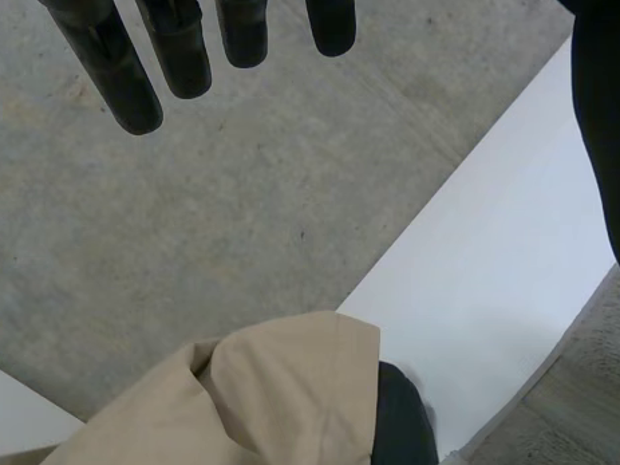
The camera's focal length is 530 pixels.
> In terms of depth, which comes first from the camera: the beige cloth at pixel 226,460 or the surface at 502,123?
beige cloth at pixel 226,460
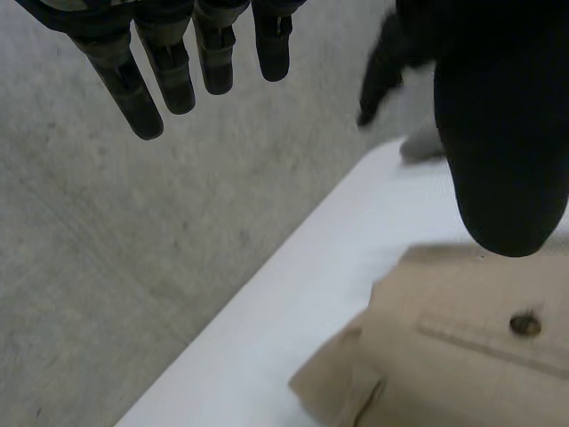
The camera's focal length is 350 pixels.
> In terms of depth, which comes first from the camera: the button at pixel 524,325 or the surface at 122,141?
button at pixel 524,325
